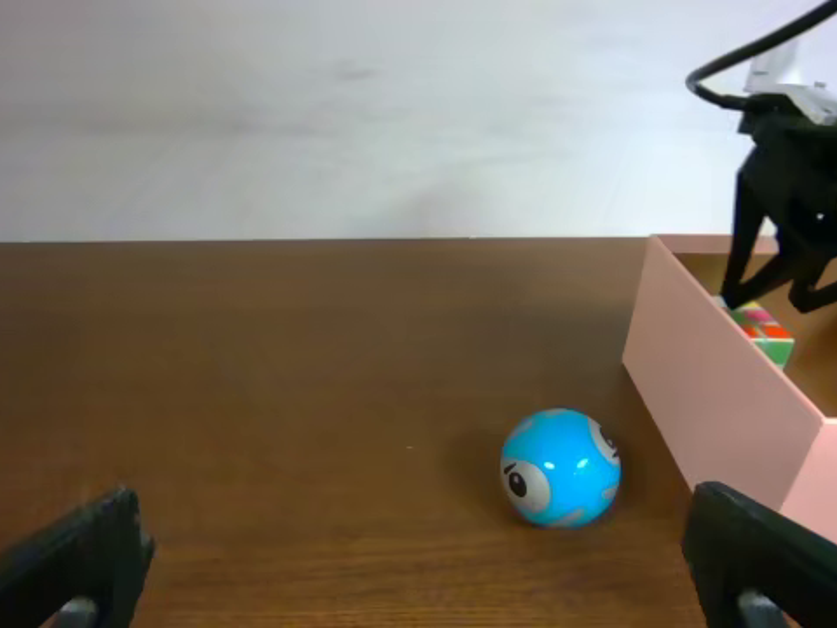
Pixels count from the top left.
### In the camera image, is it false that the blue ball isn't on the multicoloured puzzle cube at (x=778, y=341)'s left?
yes

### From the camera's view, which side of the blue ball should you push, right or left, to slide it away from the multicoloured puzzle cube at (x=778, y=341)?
right

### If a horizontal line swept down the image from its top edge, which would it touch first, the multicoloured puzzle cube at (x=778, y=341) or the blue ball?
the multicoloured puzzle cube

